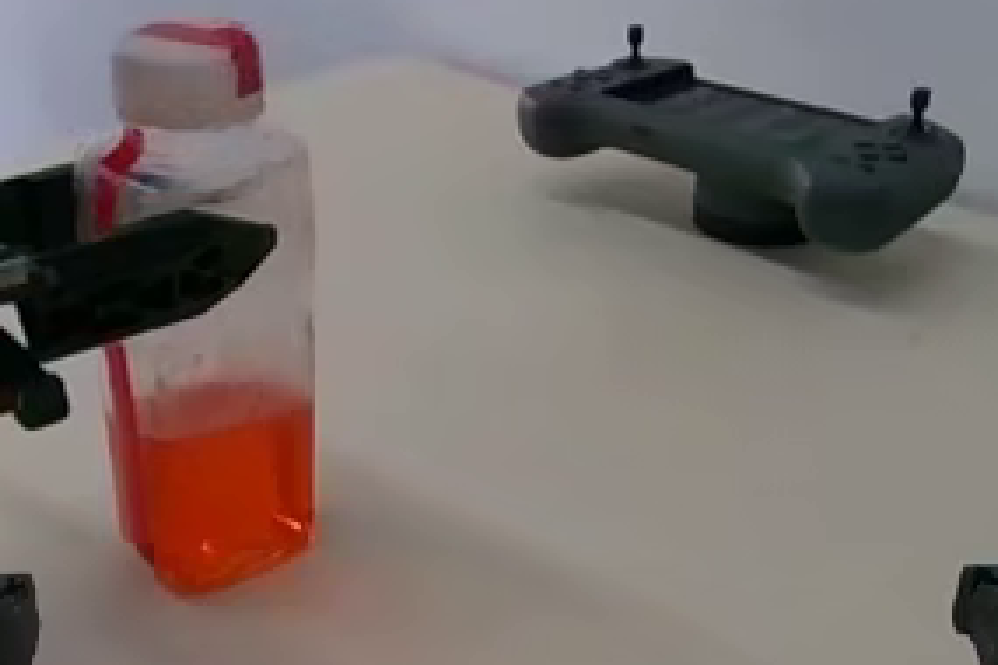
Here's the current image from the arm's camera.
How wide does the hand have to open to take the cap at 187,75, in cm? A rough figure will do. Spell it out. four centimetres
